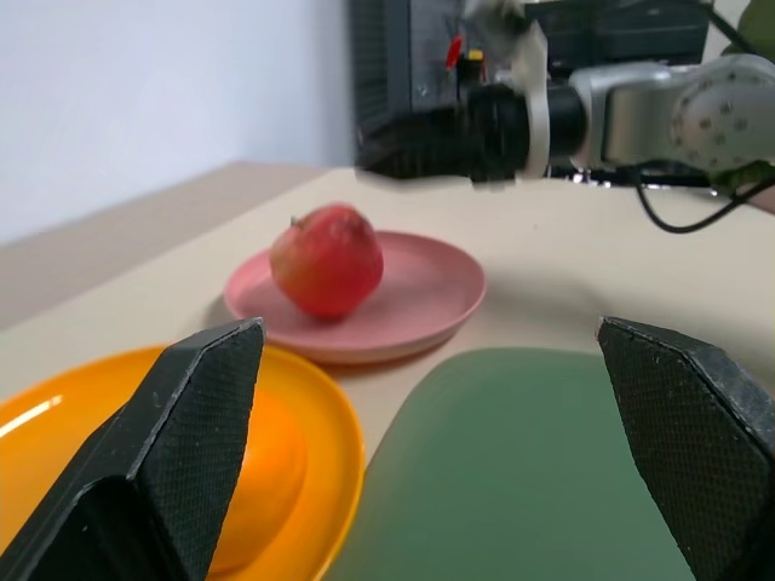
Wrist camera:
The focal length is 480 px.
The apple is approximately 74 mm in width.
From the viewpoint of this photo, the apple is 301 mm away.
In camera coordinates, the orange has a depth of 183 mm.
